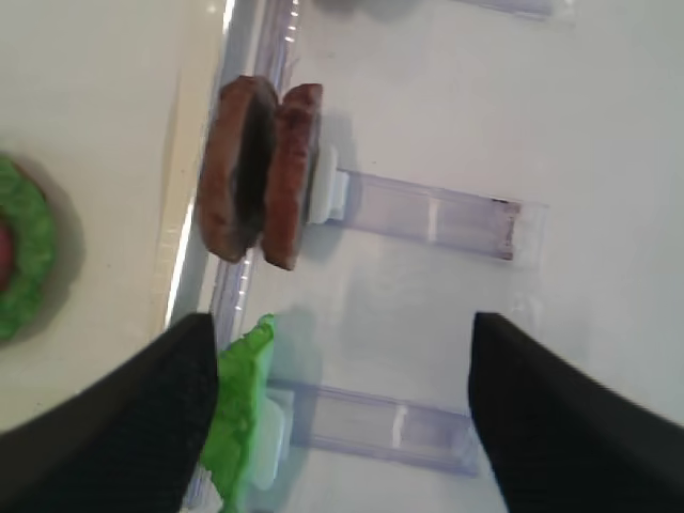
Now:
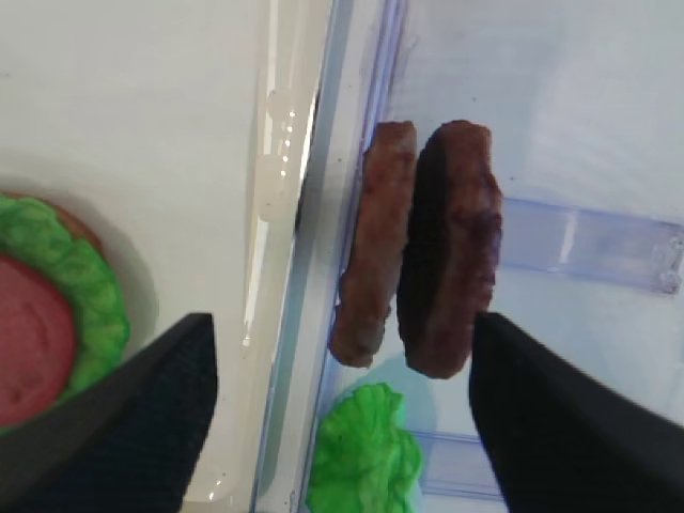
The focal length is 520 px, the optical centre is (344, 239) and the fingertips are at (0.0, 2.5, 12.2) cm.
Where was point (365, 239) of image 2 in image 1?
[216, 126]
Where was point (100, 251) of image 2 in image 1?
[43, 198]
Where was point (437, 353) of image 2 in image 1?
[272, 223]
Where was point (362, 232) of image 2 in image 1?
[215, 122]
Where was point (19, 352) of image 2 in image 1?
out of view
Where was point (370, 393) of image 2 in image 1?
[259, 335]
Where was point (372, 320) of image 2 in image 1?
[219, 184]
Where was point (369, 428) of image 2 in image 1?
[251, 368]
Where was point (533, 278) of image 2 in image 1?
[383, 240]
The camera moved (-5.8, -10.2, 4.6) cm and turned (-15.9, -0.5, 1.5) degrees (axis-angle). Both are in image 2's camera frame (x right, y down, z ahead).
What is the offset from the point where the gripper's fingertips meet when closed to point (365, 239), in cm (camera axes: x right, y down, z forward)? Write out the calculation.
In image 1: (216, 126)
Lens distortion: small
Corrected for the turn = (216, 126) rotated by (15.9, 0.5, -1.5) degrees = (202, -35)
Disparity in y = -35 - 239 = -274 px
Pixels from centre = -35 - 239 = -274 px
Depth = (focal length · move down - pixels from centre · move ahead) / disparity = (520 · (-10.2) - (-274) · 4.6) / (-274) = (-5304 - (-1260.4)) / (-274) = -4043.6 / (-274) = 14.8 cm
Right of the camera = (x - centre x) · depth / focal length = (365 - 344) · 14.8 / 520 = 0.6 cm
Down from the camera = (y - centre y) · depth / focal length = (239 - 239) · 14.8 / 520 = 0.0 cm
Offset = (right, down, depth) - fingertips = (0.6, 0.0, 14.8) - (0.0, 2.5, 12.2) = (0.6, -2.5, 2.6) cm
Between the fingers? no
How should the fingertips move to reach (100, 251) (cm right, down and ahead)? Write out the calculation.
In image 1: (43, 198)
Lens distortion: small
Corrected for the turn = (43, 198) rotated by (15.9, 0.5, -1.5) degrees = (28, 55)
Disparity in y = 55 - 251 = -196 px
Pixels from centre = 55 - 239 = -184 px
Depth = (focal length · move down - pixels from centre · move ahead) / disparity = (520 · (-10.2) - (-184) · 4.6) / (-196) = (-5304 - (-846.4)) / (-196) = -4457.6 / (-196) = 22.7 cm
Right of the camera ≈ -10.5 cm
Down from the camera ≈ 0.5 cm
Offset = (right, down, depth) - fingertips = (-10.5, 0.5, 22.7) - (0.0, 2.5, 12.2) = (-10.5, -2.0, 10.5) cm
Between the fingers? no
